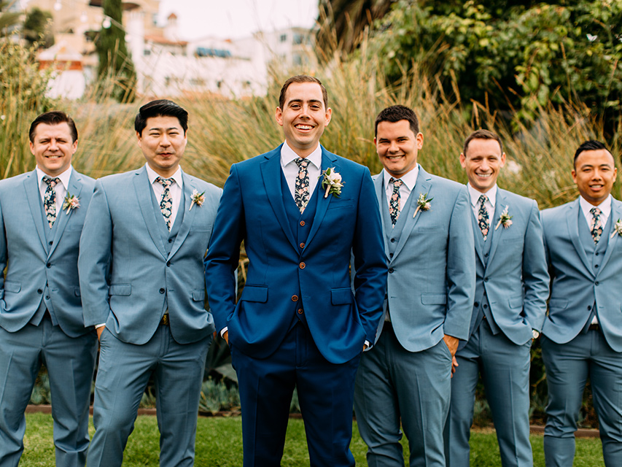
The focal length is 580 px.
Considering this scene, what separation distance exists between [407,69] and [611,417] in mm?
6660

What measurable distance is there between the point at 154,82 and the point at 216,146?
197cm

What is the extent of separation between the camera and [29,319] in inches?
135

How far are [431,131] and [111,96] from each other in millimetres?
5131

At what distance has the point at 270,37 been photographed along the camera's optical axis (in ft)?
24.6

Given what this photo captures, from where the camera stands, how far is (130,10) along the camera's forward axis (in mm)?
66233

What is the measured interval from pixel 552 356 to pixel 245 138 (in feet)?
11.8

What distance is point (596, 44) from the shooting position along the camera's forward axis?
26.7 ft

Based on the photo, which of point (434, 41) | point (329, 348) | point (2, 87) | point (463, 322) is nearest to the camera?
point (329, 348)

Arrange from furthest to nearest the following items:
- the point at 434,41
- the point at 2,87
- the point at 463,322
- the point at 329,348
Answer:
1. the point at 434,41
2. the point at 2,87
3. the point at 463,322
4. the point at 329,348

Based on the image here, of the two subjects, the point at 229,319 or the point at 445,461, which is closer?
the point at 229,319

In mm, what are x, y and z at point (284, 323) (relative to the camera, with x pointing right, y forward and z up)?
(-125, 2696, -418)

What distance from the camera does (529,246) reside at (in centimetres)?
382

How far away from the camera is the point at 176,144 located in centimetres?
338

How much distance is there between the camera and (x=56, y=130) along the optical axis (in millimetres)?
3682

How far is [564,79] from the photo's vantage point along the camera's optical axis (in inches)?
317

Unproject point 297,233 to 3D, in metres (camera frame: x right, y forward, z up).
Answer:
(-0.06, 2.79, 0.00)

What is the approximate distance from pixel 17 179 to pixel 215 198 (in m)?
1.31

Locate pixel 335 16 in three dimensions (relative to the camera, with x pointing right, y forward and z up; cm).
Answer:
(54, 1278, 477)

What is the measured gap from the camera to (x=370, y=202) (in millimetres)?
2916

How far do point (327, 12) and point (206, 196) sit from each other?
1054cm

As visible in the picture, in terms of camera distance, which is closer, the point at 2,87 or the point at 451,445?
the point at 451,445

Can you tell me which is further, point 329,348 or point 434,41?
point 434,41
